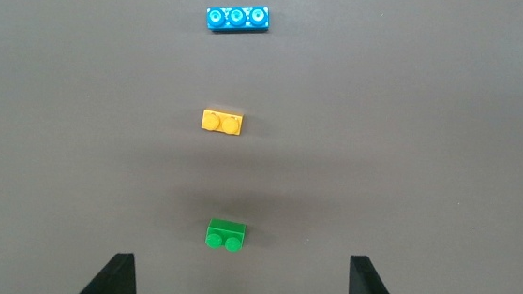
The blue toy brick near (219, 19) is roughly 0.036 m across.
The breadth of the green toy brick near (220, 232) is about 0.041 m.
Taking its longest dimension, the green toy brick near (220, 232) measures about 0.062 m.
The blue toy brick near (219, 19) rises 0.047 m from the table.
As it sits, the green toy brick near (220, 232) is 0.050 m tall.
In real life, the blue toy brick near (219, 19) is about 0.093 m long.
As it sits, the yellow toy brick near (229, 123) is 0.047 m tall.
